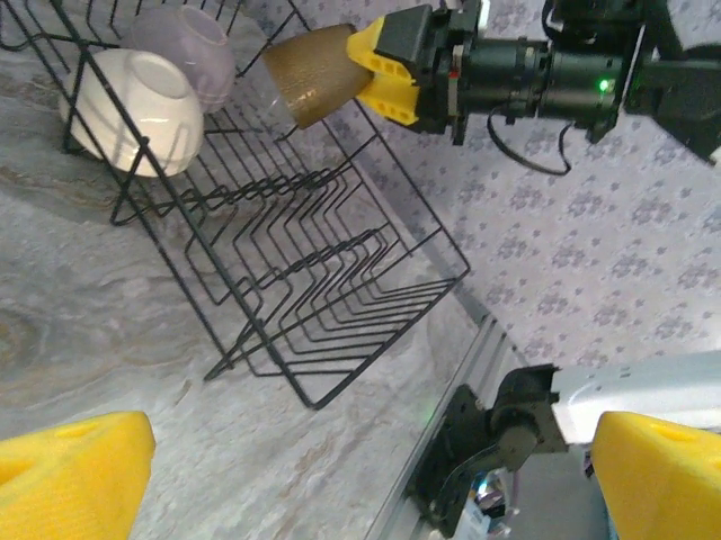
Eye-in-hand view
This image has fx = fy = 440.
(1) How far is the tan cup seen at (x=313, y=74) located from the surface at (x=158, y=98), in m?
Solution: roughly 0.125 meters
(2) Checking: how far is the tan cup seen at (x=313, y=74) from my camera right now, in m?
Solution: Estimated at 0.356 meters.
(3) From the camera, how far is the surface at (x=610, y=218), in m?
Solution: Its depth is about 0.657 meters.
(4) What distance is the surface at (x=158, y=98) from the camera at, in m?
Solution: 0.349 meters.
